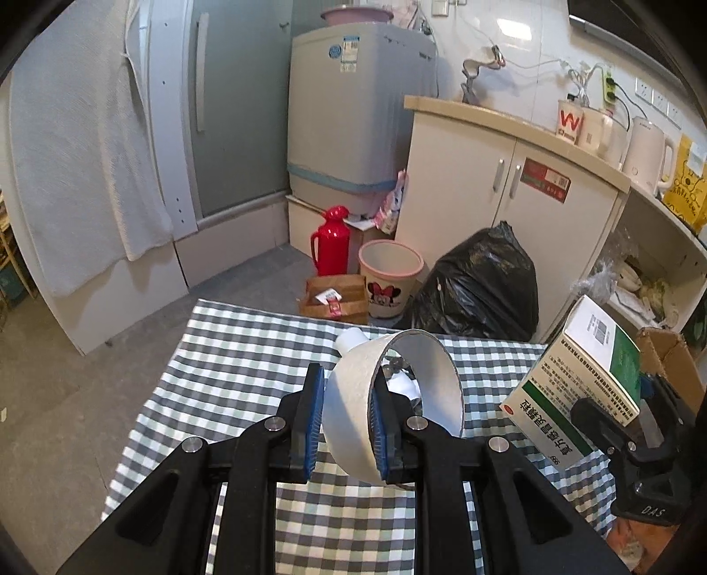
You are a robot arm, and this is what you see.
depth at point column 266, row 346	276 mm
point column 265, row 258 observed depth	1307 mm
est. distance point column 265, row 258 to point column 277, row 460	1323 mm
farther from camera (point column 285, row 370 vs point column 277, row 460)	point column 285, row 370
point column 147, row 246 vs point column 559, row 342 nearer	point column 559, row 342
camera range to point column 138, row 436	175 mm
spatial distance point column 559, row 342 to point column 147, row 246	1104 mm
